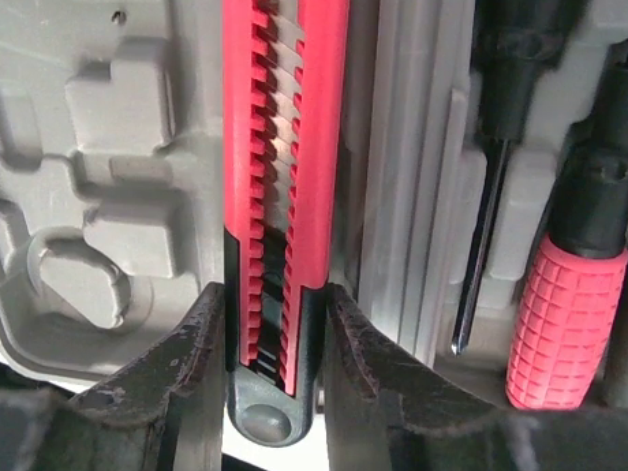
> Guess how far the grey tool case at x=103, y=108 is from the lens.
5.2 inches
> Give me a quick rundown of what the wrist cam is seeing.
A red and black toothed plastic tool, which looks like a utility knife, sits between dark gripper fingers. Behind it is a grey moulded tray with shaped recesses, holding a thin dark-shafted tool and a handle with a red grip on the right.
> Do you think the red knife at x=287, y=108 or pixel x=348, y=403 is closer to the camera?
pixel x=348, y=403
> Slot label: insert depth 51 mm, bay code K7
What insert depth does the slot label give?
The label gives an insert depth of 51 mm.
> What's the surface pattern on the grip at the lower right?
a raised grid of small squares
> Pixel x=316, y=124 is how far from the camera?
4.2 inches
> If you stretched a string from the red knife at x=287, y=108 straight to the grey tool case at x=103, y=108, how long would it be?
2.1 inches
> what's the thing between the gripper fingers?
a utility knife
